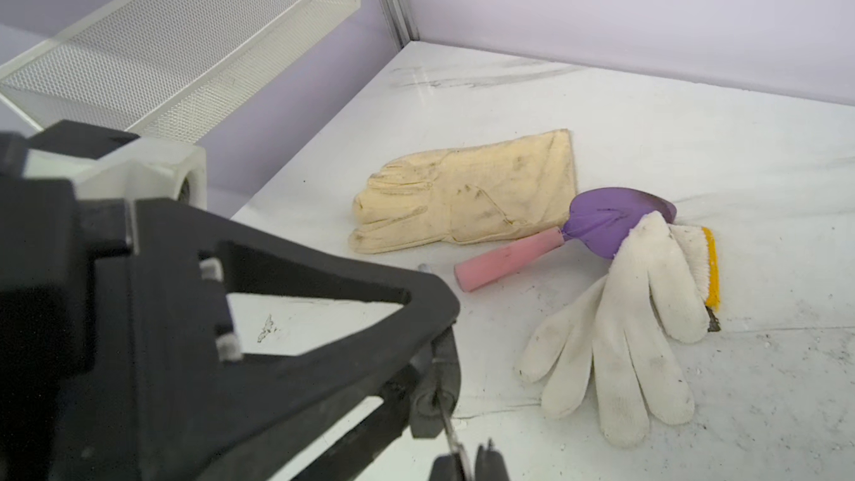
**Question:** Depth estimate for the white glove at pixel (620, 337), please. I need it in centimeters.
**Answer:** 32.5 cm

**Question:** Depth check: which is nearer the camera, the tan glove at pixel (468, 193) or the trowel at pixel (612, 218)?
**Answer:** the trowel

